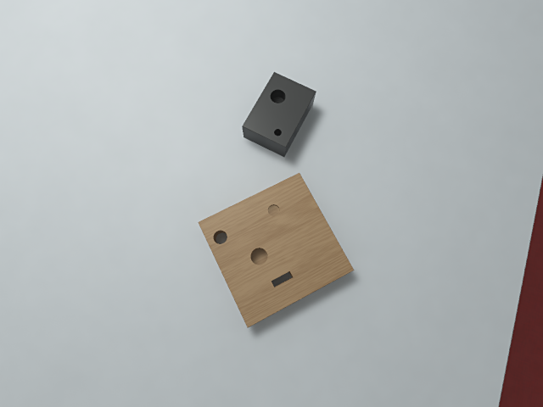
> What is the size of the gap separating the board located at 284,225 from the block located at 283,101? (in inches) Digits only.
1.0
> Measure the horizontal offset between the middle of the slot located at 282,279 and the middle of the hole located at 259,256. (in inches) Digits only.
1.2
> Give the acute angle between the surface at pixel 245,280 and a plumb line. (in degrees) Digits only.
90
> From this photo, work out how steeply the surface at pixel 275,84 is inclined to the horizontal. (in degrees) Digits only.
0
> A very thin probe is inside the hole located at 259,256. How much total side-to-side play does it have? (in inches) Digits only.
0.6
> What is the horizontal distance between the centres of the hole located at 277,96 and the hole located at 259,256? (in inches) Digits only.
6.4
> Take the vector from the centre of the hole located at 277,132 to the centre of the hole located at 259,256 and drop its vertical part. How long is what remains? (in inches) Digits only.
4.8
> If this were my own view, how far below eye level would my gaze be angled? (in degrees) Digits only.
76
